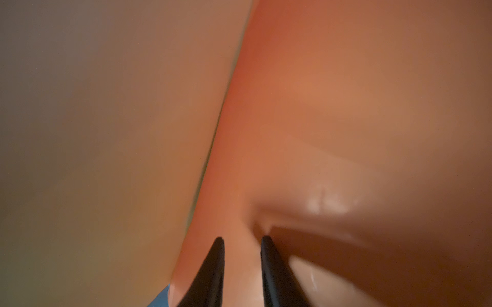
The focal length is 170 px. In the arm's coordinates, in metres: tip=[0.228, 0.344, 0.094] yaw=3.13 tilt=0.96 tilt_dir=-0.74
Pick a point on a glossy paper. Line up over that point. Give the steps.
Glossy paper: at (346, 106)
Where the gripper would land: (260, 242)
Gap right in the picture ≈ 0.052 m
Gap up in the picture ≈ 0.064 m
Picture right, in the arm's axes = (cos(yaw), sin(yaw)) = (cos(3.13), sin(3.13)) = (-1.000, 0.012)
Picture up, in the arm's axes = (-sin(yaw), cos(yaw)) = (-0.012, -1.000)
Move = gap right × picture right + gap up × picture up = 0.052 × (-1.000, 0.012) + 0.064 × (-0.012, -1.000) = (-0.053, -0.063) m
Target = tip + move = (0.228, 0.344) + (-0.053, -0.063) = (0.175, 0.281) m
Distance to move = √((-0.053)² + (-0.063)²) = 0.082 m
Lined up already (within 0.02 m)? 0.082 ≥ 0.02, so no
